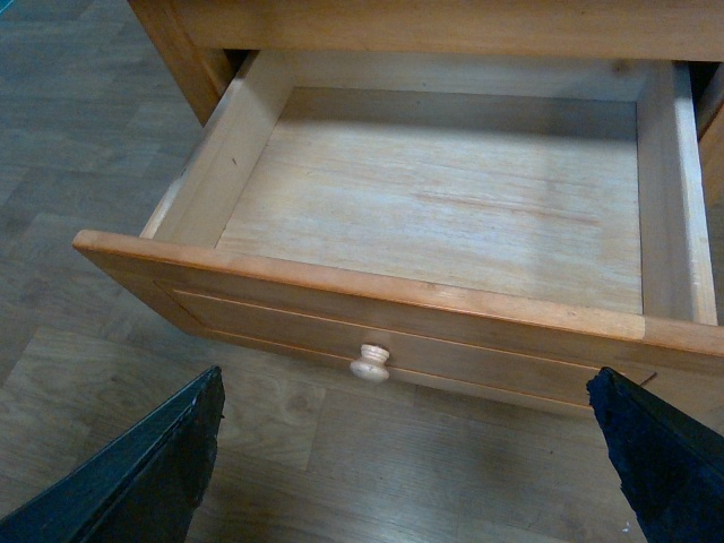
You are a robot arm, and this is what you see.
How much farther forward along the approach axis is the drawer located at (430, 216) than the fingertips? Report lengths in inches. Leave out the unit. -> 10.5
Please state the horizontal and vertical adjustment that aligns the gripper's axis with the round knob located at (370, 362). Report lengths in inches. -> 0.1 left and 4.5 down
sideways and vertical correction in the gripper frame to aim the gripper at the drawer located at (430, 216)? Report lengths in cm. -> 4.6 right and 7.2 down
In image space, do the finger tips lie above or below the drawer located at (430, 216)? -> below
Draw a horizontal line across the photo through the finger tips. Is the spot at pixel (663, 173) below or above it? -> above
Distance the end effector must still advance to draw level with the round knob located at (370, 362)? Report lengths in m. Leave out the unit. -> 0.137
